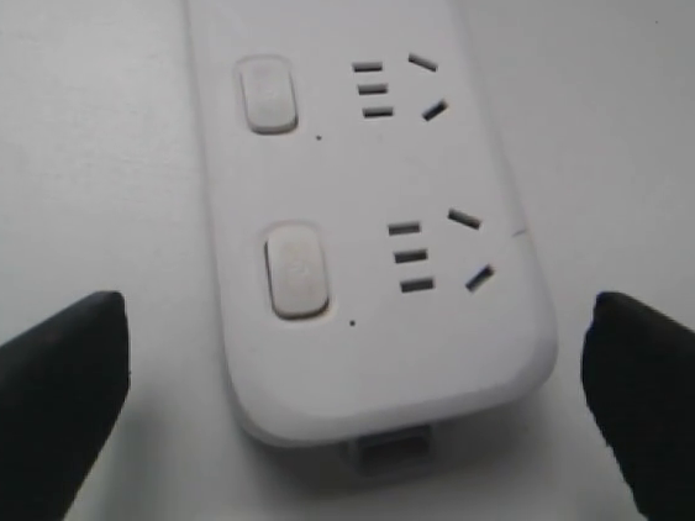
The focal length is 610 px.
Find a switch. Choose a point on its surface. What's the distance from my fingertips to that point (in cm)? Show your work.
Where the fingertips would meet: at (365, 359), depth ≈ 12.0 cm
Switch: at (294, 258), depth ≈ 11.9 cm
Forward = object depth − fingertip depth = 11.9 − 12.0 = -0.1 cm
Right of the fingertips ≈ -1.4 cm
Down from the fingertips ≈ -2.0 cm
Straight-line distance = √(forward² + right² + down²) = √((-0.1)² + (-1.4)² + (-2.0)²) = 2.4 cm
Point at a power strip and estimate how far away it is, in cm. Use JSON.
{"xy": [385, 298], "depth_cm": 12.0}
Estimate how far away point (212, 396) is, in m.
0.139
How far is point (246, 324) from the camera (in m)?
0.115
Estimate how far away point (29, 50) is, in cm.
16.5
